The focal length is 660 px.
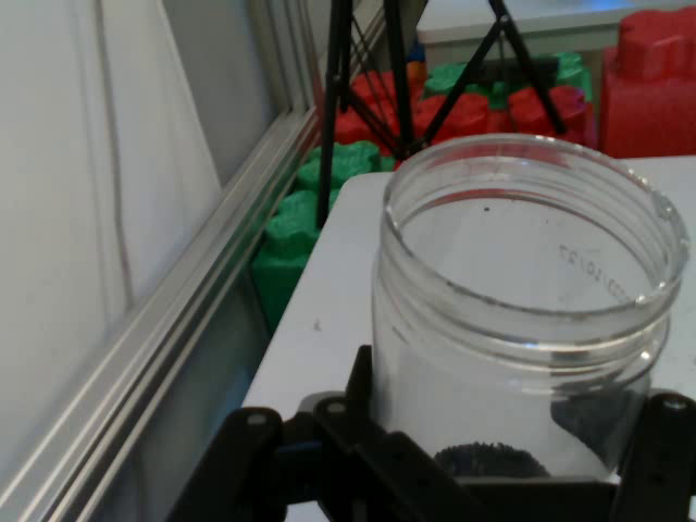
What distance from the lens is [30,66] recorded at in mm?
616

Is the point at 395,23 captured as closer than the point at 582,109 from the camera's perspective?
Yes

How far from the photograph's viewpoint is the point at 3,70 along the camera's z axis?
0.587 metres

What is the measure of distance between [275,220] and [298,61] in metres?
0.344

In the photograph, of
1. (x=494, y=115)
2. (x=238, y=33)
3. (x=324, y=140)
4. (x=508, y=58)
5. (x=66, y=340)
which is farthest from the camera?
(x=508, y=58)

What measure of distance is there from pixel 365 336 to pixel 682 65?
1.653 ft

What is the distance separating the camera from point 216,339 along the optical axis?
0.940 m

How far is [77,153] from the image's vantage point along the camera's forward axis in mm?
676

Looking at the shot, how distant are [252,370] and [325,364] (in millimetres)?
508

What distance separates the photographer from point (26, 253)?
612 millimetres

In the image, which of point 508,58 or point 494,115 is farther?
point 508,58

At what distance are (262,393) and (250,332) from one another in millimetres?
492

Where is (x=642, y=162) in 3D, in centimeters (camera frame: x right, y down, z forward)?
(33.7, -11.4, 75.9)

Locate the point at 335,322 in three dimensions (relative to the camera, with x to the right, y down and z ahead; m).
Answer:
(-0.012, 0.058, 0.624)

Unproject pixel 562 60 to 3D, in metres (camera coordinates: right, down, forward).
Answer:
(0.374, -0.351, 1.154)

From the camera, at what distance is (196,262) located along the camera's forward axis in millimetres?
777

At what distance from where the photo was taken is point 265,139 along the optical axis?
104.6 cm

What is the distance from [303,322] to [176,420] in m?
0.301

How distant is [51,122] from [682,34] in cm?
69.4

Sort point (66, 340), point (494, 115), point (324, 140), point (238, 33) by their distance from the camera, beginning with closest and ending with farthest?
point (66, 340) → point (324, 140) → point (238, 33) → point (494, 115)

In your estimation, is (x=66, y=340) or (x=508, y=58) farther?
(x=508, y=58)

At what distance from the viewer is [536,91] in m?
0.915

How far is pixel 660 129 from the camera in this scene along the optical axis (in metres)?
0.796
